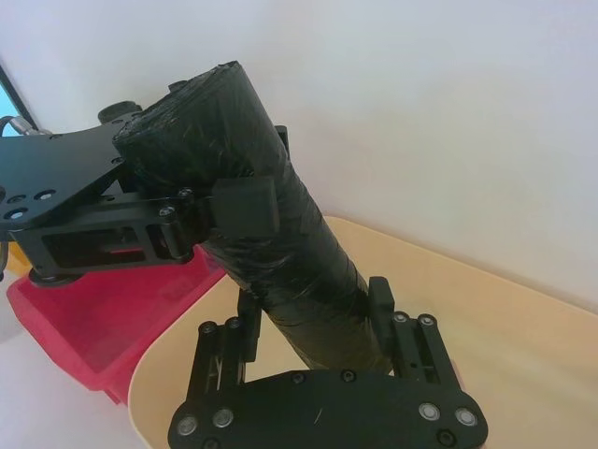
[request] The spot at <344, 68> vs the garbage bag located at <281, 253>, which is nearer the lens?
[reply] The garbage bag located at <281, 253>
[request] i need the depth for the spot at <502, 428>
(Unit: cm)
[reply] Approx. 27.8 centimeters
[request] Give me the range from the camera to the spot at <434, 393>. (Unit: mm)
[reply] Approx. 106 millimeters
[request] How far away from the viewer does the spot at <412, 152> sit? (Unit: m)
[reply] Approx. 0.302 meters
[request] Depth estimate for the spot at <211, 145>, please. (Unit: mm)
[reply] Approx. 109 millimeters
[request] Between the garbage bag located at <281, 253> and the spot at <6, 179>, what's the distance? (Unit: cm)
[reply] Approx. 9.7 centimeters
